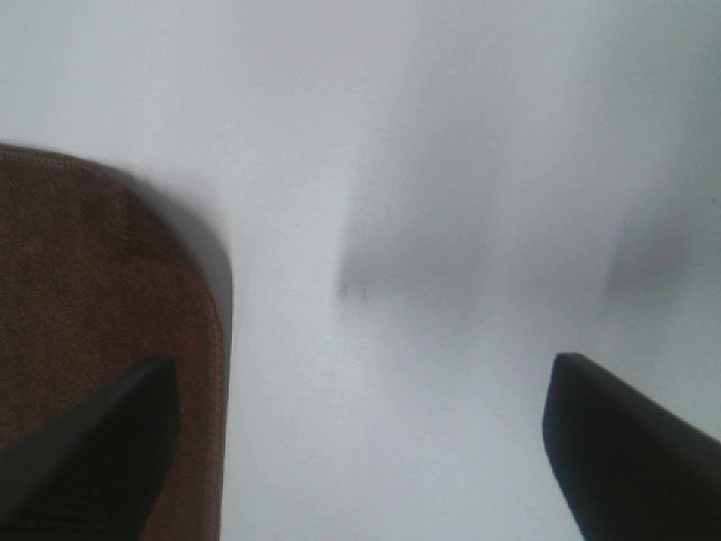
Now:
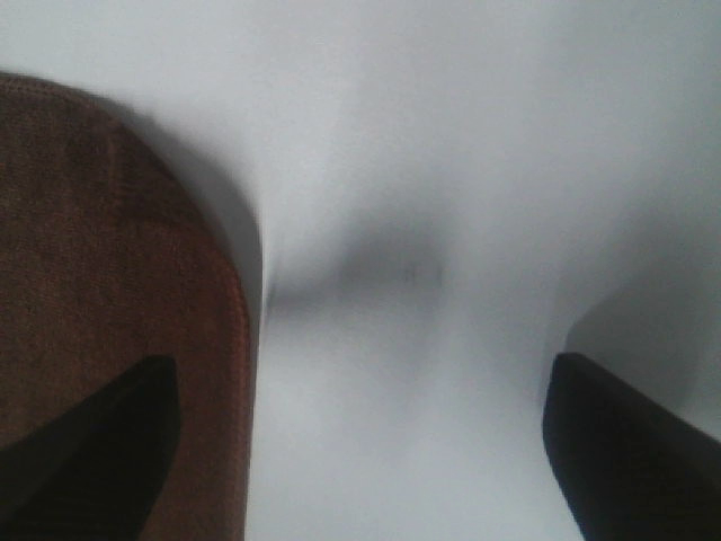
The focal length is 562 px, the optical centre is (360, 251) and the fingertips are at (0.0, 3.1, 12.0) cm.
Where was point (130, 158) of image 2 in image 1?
[131, 212]
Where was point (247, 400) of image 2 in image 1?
[221, 400]
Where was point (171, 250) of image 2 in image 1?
[162, 283]
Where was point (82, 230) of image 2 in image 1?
[92, 270]
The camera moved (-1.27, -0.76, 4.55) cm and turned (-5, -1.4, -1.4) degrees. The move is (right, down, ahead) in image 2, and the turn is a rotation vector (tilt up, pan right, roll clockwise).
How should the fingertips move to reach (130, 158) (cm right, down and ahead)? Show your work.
Match in image 1: (131, 212)
Lens distortion: small, but the point shifts too little to triangulate reliably
Estimated depth ~ 14.5 cm
Right of the camera = (x - centre x) * depth / focal length = (130 - 360) * 14.5 / 562 = -5.9 cm
Down from the camera = (y - centre y) * depth / focal length = (158 - 251) * 14.5 / 562 = -2.4 cm
Offset = (right, down, depth) - fingertips = (-5.9, -2.4, 14.5) - (0.0, 3.1, 12.0) = (-5.9, -5.5, 2.5) cm
Between the fingers? no
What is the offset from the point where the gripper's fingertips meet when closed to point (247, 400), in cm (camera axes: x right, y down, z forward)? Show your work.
Match in image 1: (221, 400)
Lens distortion: small
Without the rotation = (221, 400) rotated by (5, 1.4, 1.4) degrees = (235, 345)
Shift in y = 345 - 400 = -55 px
Pixels from centre = 345 - 251 = 94 px
Depth = (focal length * move down - pixels from centre * move ahead) / shift = (562 * (-0.76) - 94 * 4.55) / (-55) = (-427.12 - 427.7) / (-55) = -854.82 / (-55) = 15.5 cm
Right of the camera = (x - centre x) * depth / focal length = (247 - 360) * 15.5 / 562 = -3.1 cm
Down from the camera = (y - centre y) * depth / focal length = (400 - 251) * 15.5 / 562 = 4.1 cm
Offset = (right, down, depth) - fingertips = (-3.1, 4.1, 15.5) - (0.0, 3.1, 12.0) = (-3.1, 1.0, 3.5) cm
Between the fingers? no
